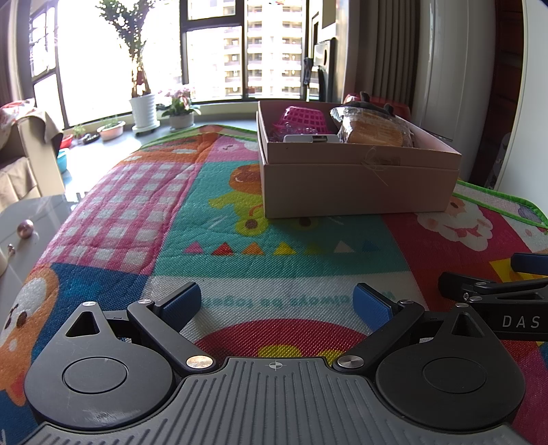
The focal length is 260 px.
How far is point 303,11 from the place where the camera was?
2.06 metres

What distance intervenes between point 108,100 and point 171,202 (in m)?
3.44

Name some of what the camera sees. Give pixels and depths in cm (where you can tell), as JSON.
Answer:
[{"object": "pink mesh basket", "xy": [303, 116]}, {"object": "pink cardboard box", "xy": [360, 185], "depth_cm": 21.1}, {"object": "colourful play mat", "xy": [274, 260], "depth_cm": 18.5}]

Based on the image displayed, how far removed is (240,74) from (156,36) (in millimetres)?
1164

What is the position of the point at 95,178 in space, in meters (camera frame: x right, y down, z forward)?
(-1.410, -0.369, 1.618)

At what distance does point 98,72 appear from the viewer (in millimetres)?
2237

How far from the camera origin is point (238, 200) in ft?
0.82

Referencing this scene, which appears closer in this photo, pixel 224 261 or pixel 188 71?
pixel 224 261

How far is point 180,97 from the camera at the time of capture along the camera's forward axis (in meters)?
2.33

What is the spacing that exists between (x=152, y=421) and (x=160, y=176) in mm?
299

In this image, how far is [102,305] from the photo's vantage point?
138mm

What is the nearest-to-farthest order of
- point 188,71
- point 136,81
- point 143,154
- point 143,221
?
point 143,221
point 143,154
point 136,81
point 188,71

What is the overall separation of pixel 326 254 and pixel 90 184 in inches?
77.86

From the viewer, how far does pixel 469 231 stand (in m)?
0.21

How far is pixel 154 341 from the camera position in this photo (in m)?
0.07

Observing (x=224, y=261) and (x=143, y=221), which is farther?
(x=143, y=221)

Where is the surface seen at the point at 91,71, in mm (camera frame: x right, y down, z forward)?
(-2370, -1993, 2205)

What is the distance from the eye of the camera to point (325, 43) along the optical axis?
1284 mm
